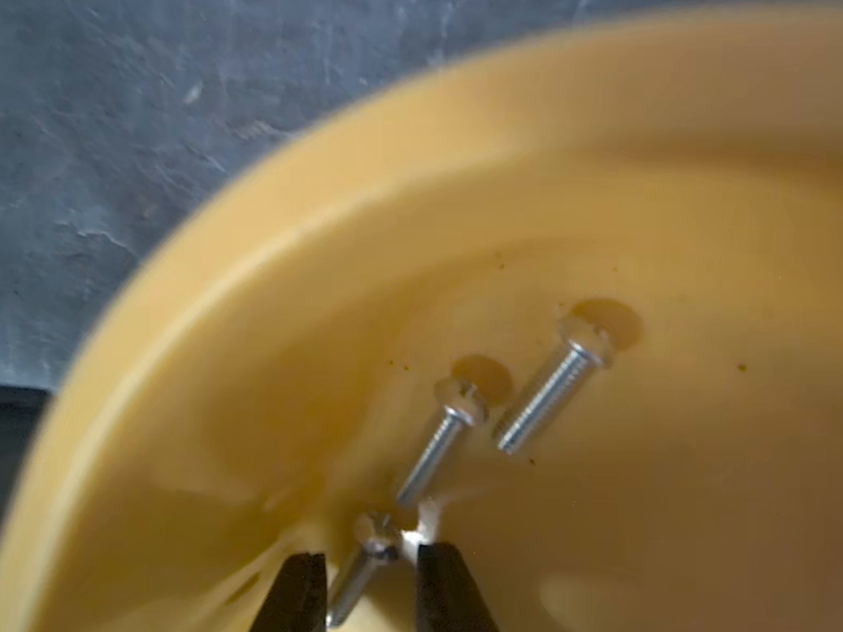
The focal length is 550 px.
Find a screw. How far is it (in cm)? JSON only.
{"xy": [581, 355], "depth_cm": 8.3}
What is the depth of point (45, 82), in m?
0.126
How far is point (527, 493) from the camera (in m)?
0.092
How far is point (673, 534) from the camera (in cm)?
8.5
